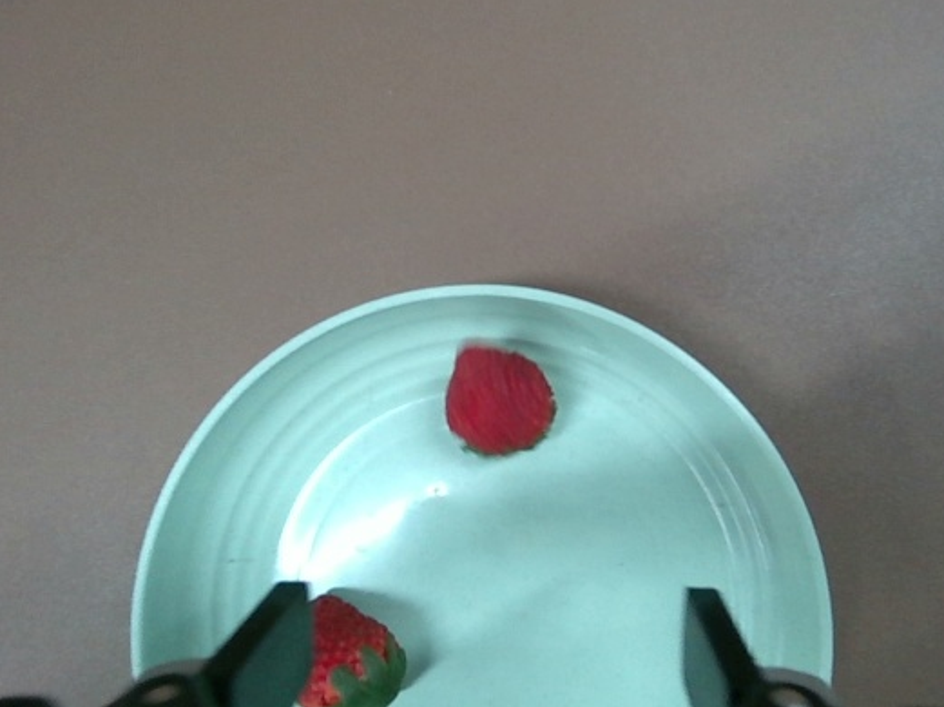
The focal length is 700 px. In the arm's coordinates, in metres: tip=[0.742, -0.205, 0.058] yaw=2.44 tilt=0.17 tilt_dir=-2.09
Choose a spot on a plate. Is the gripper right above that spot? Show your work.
Plate: at (526, 575)
Where the gripper would land: (515, 580)
Gap right in the image ≈ 0.004 m
Gap up in the image ≈ 0.002 m
Image right, in the arm's axes = (cos(yaw), sin(yaw)) = (cos(2.44), sin(2.44)) = (-0.764, 0.645)
Image up, in the arm's axes = (-sin(yaw), cos(yaw)) = (-0.645, -0.764)
Move = gap right × image right + gap up × image up = 0.004 × (-0.764, 0.645) + 0.002 × (-0.645, -0.764) = (-0.004, 0.001) m
New position = tip + move = (0.742, -0.205) + (-0.004, 0.001) = (0.738, -0.204) m
Length of the move = √((-0.004)² + 0.001²) = 0.004 m
Lined up (within 0.02 m)? 0.004 < 0.02, so yes
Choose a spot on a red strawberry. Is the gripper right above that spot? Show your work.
Red strawberry: at (361, 662)
Where the gripper would land: (515, 580)
Gap right in the image ≈ -0.042 m
Gap up in the image ≈ -0.017 m
Image right, in the arm's axes = (cos(yaw), sin(yaw)) = (cos(2.44), sin(2.44)) = (-0.764, 0.645)
Image up, in the arm's axes = (-sin(yaw), cos(yaw)) = (-0.645, -0.764)
Move = gap right × image right + gap up × image up = -0.042 × (-0.764, 0.645) + (-0.017) × (-0.645, -0.764) = (0.043, -0.014) m
New position = tip + move = (0.742, -0.205) + (0.043, -0.014) = (0.785, -0.219) m
Length of the move = √(0.043² + (-0.014)²) = 0.045 m
Lined up (within 0.02 m)? 0.045 ≥ 0.02, so no
